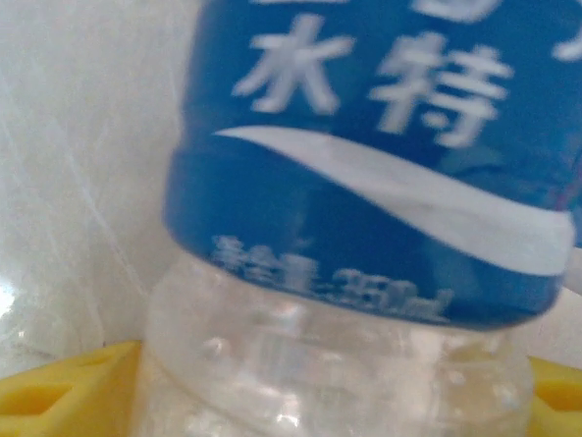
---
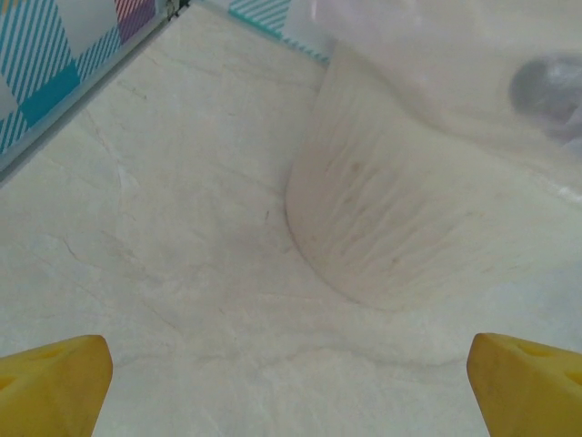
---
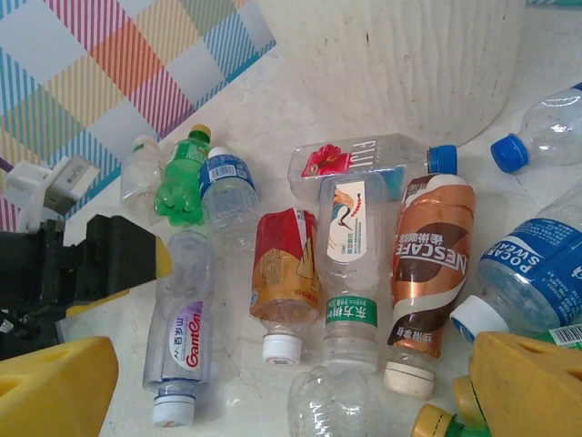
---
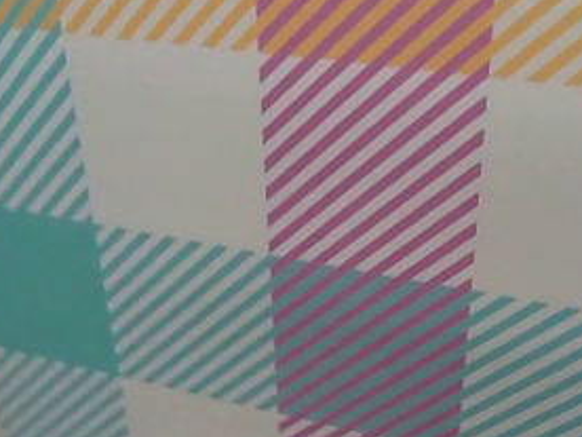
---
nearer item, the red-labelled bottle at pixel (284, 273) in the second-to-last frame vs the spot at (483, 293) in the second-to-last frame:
the spot at (483, 293) in the second-to-last frame
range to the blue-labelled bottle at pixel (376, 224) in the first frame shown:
9.5 centimeters
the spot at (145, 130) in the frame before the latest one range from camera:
67.0 centimeters
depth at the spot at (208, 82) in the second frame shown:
43.4 centimeters
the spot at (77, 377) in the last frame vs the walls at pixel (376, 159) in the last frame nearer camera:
the walls at pixel (376, 159) in the last frame
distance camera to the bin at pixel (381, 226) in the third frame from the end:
23.5 centimeters
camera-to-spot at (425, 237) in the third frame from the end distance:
21.4 centimeters
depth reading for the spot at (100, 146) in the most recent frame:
36.6 centimeters
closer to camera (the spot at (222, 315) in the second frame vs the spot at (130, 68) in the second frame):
the spot at (222, 315) in the second frame
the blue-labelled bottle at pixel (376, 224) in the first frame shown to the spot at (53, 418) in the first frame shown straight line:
7.4 centimeters
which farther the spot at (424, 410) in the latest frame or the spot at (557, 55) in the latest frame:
the spot at (424, 410) in the latest frame
